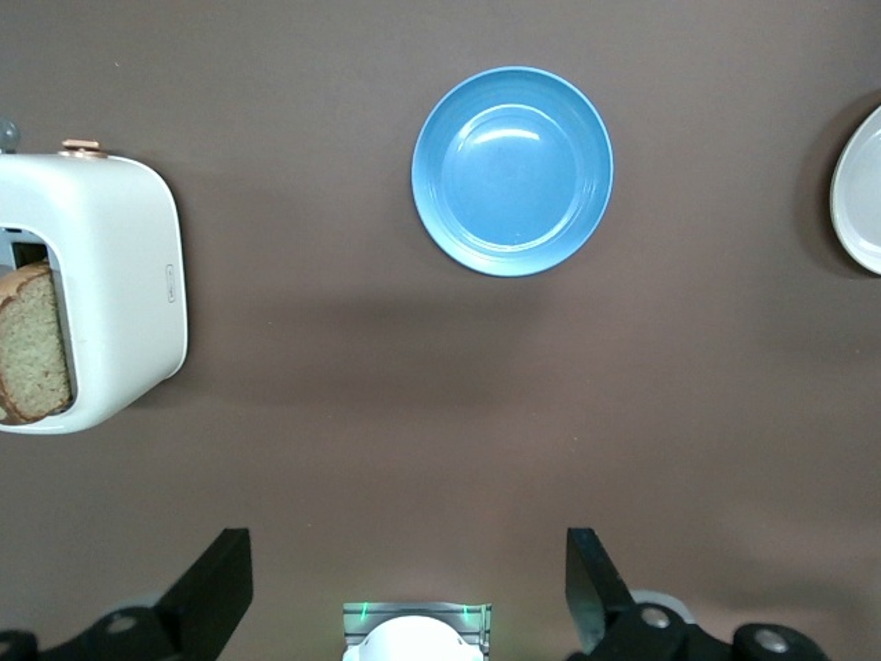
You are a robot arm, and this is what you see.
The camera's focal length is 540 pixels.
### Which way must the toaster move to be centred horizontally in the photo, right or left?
right

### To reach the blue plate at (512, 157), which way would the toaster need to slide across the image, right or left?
right

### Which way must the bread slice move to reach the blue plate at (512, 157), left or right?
right

